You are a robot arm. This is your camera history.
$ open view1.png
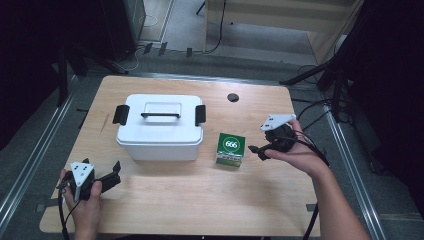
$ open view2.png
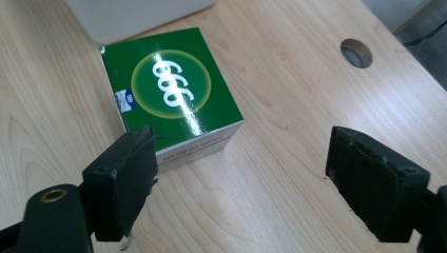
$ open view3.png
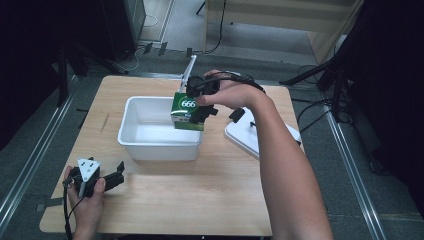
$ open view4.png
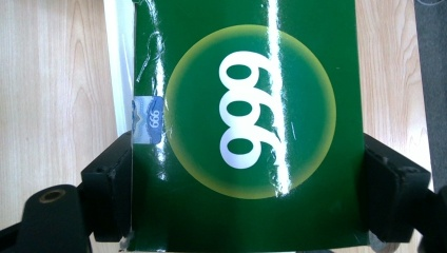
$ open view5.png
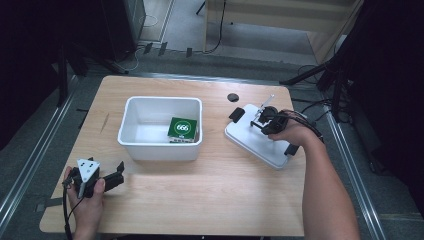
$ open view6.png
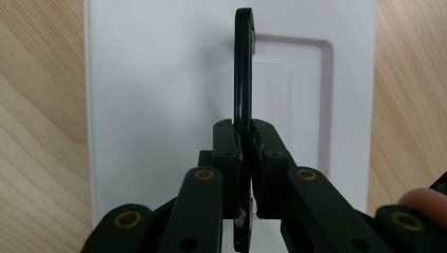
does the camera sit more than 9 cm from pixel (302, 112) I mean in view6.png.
yep
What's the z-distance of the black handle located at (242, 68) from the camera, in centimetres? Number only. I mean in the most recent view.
8.8
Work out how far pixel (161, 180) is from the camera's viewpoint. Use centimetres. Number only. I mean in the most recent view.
15.3
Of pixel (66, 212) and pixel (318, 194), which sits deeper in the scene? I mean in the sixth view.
pixel (66, 212)
